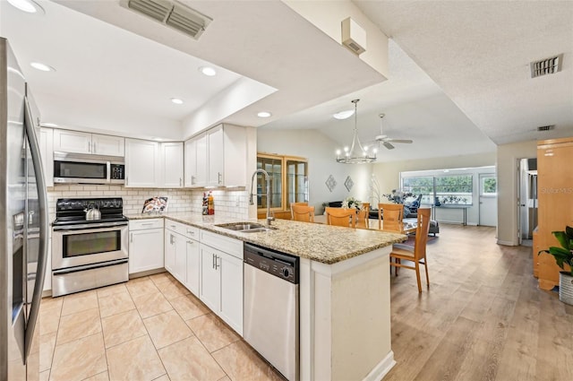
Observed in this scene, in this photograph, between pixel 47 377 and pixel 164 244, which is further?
pixel 164 244

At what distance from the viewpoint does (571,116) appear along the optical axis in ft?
11.8

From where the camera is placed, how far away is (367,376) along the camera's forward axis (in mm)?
1584

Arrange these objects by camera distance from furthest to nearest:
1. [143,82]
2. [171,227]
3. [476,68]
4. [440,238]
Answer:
[440,238] → [171,227] → [143,82] → [476,68]

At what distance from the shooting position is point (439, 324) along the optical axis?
230cm

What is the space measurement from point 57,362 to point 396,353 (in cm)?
257

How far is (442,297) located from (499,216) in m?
4.13

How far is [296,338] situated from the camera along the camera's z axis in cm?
150

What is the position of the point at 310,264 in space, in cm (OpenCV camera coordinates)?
(14, 44, 145)

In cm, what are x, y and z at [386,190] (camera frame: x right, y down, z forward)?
(403, 0, 985)

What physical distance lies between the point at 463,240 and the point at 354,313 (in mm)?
6031

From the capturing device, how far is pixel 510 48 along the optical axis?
1963mm

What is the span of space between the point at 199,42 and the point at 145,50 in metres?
0.94

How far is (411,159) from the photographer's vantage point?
29.7 feet

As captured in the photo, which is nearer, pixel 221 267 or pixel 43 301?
pixel 221 267

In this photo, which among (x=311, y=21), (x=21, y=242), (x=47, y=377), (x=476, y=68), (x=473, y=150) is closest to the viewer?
(x=21, y=242)

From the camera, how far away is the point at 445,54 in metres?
2.02

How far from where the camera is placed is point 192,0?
3.85 feet

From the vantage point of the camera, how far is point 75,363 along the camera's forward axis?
1829 millimetres

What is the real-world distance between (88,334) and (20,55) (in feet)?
8.16

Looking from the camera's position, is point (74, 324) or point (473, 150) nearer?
point (74, 324)

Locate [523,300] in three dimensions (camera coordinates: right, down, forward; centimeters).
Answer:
(269, 125, 278)

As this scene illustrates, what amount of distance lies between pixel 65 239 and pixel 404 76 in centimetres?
497
